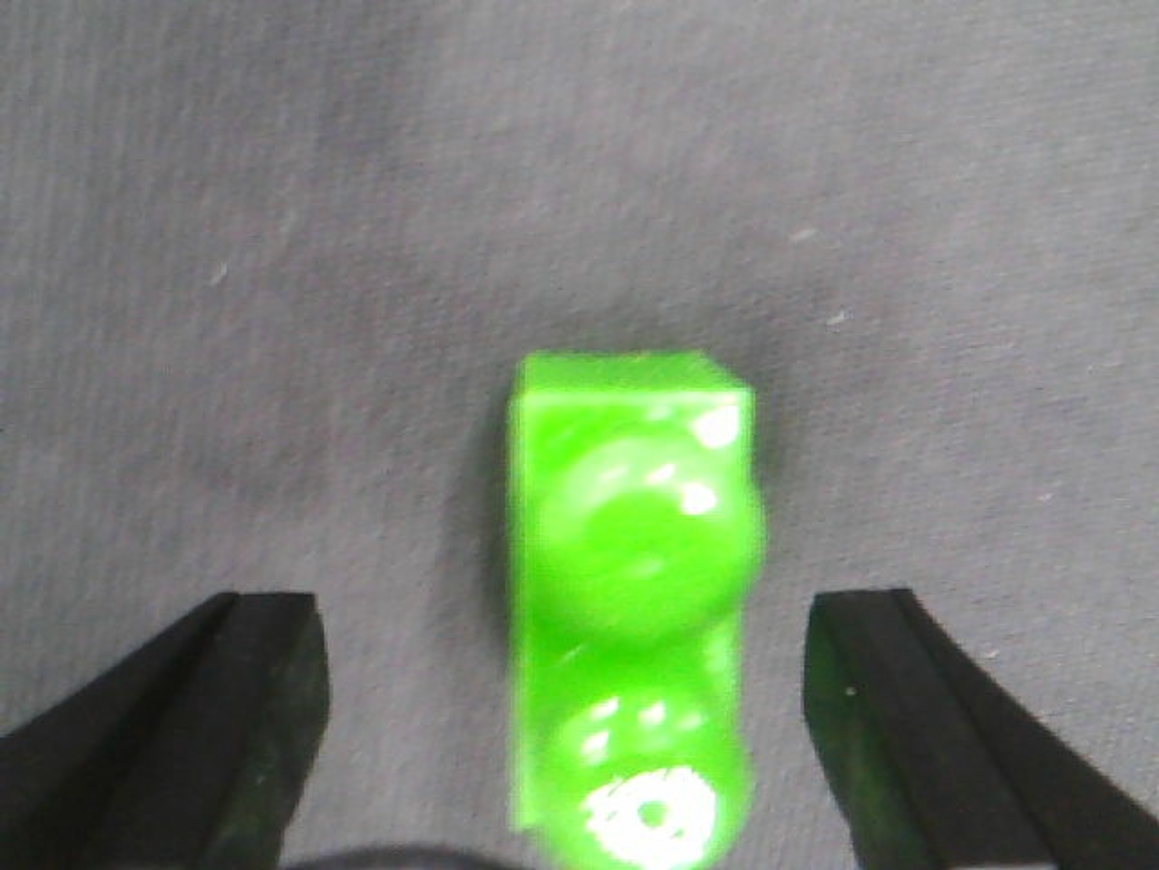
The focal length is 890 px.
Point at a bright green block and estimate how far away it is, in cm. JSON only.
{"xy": [638, 517], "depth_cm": 11.6}
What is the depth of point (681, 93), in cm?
14.9
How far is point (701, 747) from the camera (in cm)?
12.2
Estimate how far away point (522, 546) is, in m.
0.126
